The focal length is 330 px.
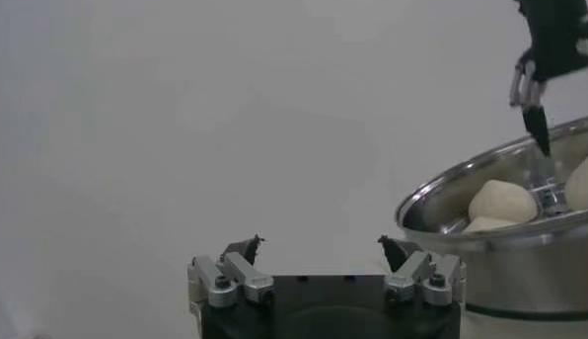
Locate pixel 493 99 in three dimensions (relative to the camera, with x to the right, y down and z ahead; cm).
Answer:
(37.6, -13.2, 59.5)

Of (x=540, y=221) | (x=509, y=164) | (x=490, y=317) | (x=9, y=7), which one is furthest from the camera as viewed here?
(x=9, y=7)

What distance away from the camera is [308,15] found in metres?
0.575

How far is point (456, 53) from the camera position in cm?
58.7

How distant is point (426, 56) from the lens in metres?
0.585

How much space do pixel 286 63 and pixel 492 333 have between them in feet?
1.598

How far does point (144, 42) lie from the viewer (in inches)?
22.62

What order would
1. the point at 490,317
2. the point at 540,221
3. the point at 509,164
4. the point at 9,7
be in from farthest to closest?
the point at 9,7 > the point at 509,164 > the point at 490,317 > the point at 540,221

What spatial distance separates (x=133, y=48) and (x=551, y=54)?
608 mm

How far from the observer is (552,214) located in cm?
36.5

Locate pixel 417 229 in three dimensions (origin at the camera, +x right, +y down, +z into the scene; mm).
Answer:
(146, 71, 379)

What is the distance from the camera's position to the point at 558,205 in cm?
37.4

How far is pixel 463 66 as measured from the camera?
58.8 cm

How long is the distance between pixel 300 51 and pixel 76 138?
427 mm

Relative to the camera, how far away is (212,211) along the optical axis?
0.593 meters

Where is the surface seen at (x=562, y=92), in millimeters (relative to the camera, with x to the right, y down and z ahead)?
(523, -150, 608)

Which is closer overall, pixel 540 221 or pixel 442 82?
pixel 540 221

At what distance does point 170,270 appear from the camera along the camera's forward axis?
23.53 inches

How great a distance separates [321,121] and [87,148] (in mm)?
420

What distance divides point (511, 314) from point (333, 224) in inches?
14.41

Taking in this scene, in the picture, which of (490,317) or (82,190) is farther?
(82,190)

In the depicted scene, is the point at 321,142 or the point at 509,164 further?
the point at 321,142
